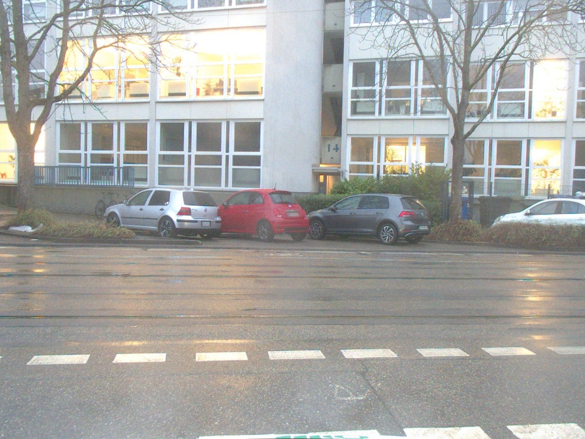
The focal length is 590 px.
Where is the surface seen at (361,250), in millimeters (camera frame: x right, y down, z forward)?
(1849, 782, 15747)

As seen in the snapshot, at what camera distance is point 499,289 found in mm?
9278

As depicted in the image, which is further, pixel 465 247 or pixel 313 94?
pixel 313 94

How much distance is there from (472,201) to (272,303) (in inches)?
887

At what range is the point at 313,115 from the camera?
101 feet

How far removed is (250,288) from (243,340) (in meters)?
2.76

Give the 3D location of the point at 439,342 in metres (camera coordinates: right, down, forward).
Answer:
(1.50, 1.20, 6.03)

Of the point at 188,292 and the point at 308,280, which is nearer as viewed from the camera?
the point at 188,292

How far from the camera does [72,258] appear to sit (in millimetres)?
12067

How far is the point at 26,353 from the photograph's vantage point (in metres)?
5.50

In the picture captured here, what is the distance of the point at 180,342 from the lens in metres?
5.80

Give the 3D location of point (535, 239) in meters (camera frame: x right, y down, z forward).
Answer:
(7.14, 0.54, 17.36)

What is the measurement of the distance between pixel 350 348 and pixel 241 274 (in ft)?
15.4

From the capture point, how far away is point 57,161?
28411 millimetres

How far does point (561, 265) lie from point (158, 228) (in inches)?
414

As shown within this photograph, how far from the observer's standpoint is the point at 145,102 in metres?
26.8

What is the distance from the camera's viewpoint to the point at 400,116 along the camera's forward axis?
3015 cm

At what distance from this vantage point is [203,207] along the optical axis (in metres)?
16.6

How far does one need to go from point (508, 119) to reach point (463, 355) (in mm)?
26974

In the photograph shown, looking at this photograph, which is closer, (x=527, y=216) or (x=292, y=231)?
(x=292, y=231)

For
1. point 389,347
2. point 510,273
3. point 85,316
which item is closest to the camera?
point 389,347

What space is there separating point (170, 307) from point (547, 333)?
4405 millimetres

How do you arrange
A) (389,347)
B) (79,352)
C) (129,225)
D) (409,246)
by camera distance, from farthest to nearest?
(129,225) → (409,246) → (389,347) → (79,352)
